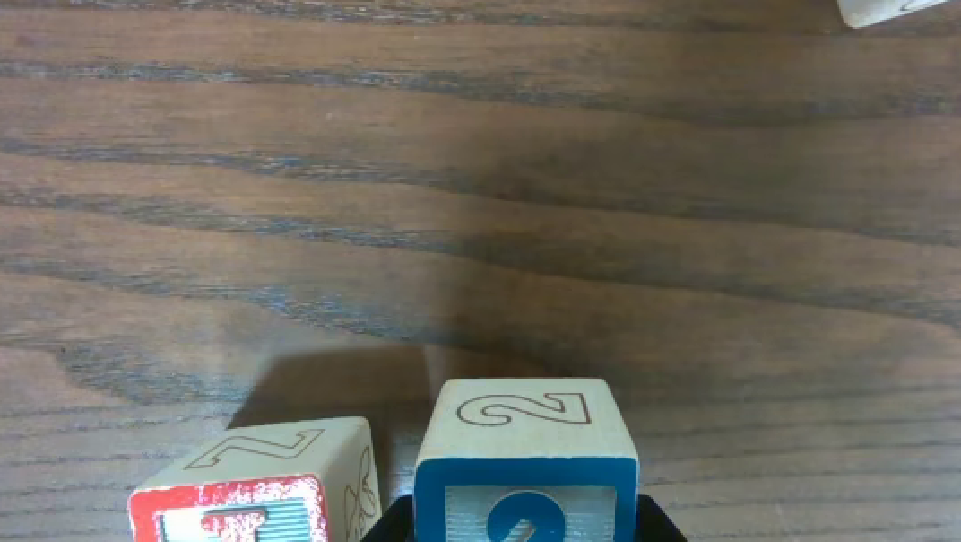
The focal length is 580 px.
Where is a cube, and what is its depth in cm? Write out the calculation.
Location: (528, 456)
Edge pixels: (415, 510), (635, 510)
Size in pixels = 635 - 415 = 220 px
Actual size ≈ 3.0 cm
Distance = focal length · actual size / size in pixels = 580 · 3.0 / 220 = 7.9 cm
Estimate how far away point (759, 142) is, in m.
0.112
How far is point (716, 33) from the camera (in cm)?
10.9
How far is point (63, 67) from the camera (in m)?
0.108
